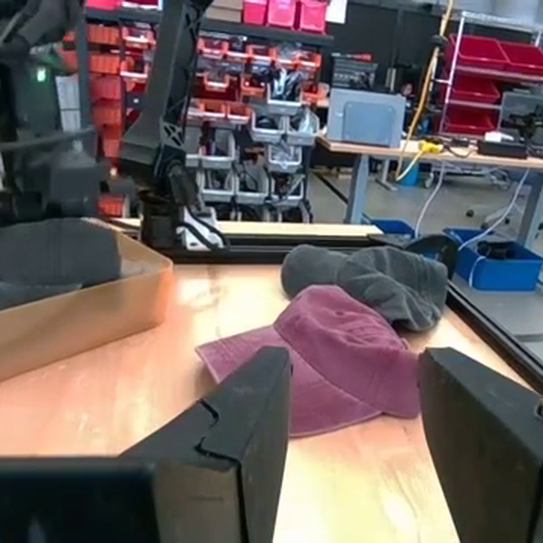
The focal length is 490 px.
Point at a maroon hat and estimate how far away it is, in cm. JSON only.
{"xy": [353, 359], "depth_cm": 40.7}
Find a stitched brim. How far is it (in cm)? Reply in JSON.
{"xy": [329, 409], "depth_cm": 39.6}
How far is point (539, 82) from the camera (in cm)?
371.9
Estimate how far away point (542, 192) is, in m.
2.976
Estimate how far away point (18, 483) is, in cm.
3.5
